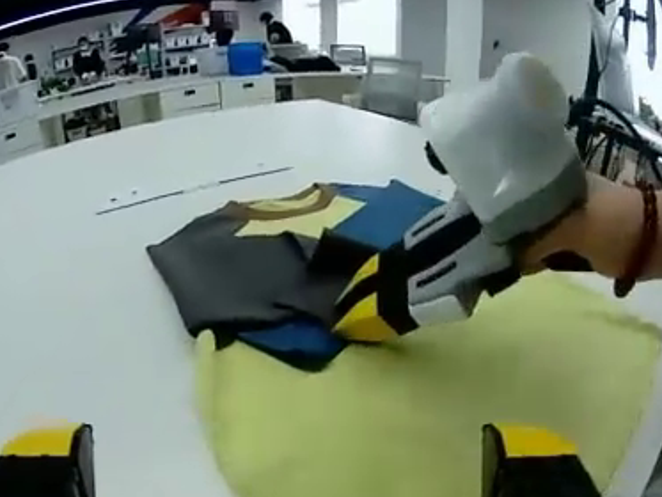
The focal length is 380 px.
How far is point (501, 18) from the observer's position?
4.169 metres

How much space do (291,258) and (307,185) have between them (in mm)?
194

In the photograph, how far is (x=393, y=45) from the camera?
5.050 meters

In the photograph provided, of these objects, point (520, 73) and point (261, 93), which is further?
point (261, 93)

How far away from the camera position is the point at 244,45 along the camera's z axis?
7.771 ft

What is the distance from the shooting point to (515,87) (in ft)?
0.455

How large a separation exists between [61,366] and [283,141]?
590mm

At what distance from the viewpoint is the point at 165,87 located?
2.040 metres

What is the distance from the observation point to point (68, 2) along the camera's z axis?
413.4 centimetres

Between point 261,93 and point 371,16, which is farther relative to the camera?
point 371,16

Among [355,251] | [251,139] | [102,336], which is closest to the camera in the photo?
[102,336]

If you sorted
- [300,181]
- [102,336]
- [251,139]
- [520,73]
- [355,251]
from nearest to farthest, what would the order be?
[520,73], [102,336], [355,251], [300,181], [251,139]

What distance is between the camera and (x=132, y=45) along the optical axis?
4744 mm

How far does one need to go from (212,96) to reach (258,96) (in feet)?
1.088

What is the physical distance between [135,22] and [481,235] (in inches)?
285.97

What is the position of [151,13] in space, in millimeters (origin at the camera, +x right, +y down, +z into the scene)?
(-3031, -4319, 5196)

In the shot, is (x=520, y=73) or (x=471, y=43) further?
(x=471, y=43)

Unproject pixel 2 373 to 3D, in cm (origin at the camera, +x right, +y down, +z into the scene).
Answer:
(-23.9, 9.0, 18.5)

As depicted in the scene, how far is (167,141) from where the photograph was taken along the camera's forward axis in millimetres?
723

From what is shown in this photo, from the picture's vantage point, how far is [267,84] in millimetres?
2408

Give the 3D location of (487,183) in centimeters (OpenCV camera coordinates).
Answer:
(7.3, -3.0, 16.2)

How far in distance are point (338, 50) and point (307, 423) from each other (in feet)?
16.201

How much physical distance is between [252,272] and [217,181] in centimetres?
24.7
